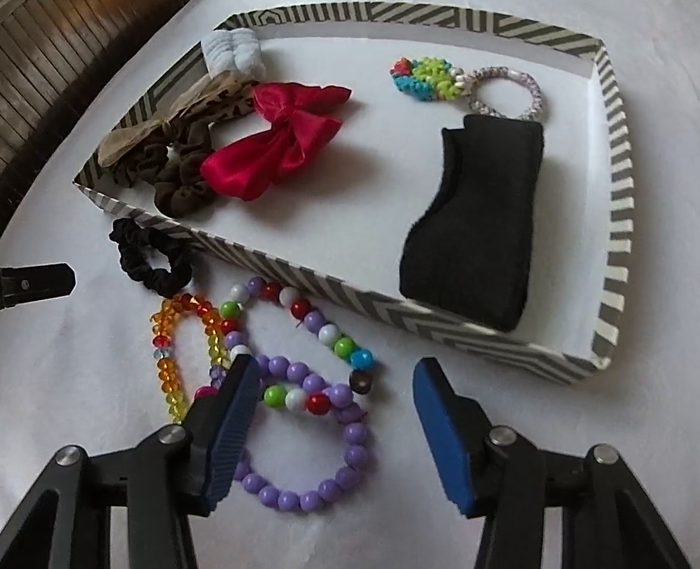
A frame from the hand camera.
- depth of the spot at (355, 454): 13.0 centimetres
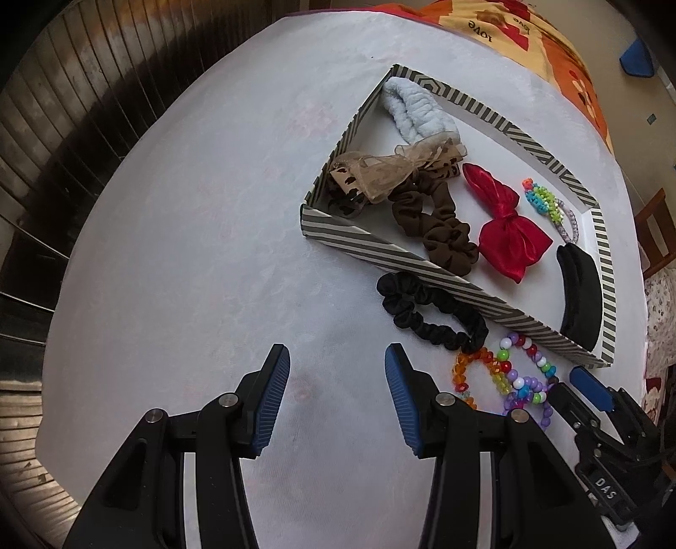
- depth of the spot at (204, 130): 18.3 centimetres
